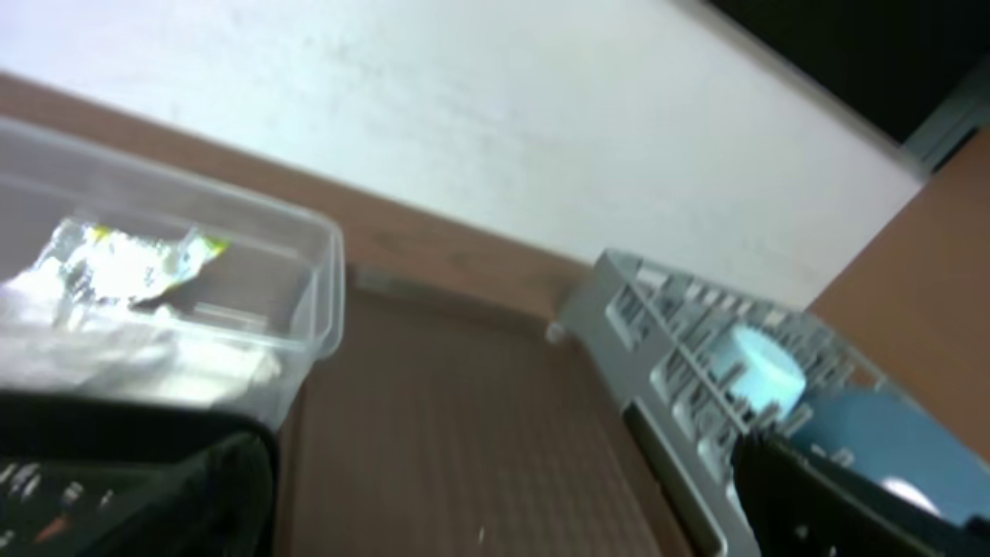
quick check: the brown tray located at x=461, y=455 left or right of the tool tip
left
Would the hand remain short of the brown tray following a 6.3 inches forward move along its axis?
yes
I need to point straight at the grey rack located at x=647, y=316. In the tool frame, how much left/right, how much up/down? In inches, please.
right: 5.7 inches; down: 7.0 inches
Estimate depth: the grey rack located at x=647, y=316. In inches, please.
about 19.5 inches
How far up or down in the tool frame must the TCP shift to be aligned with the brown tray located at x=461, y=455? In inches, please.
down: 8.0 inches
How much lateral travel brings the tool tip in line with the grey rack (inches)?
right: 5.7 inches
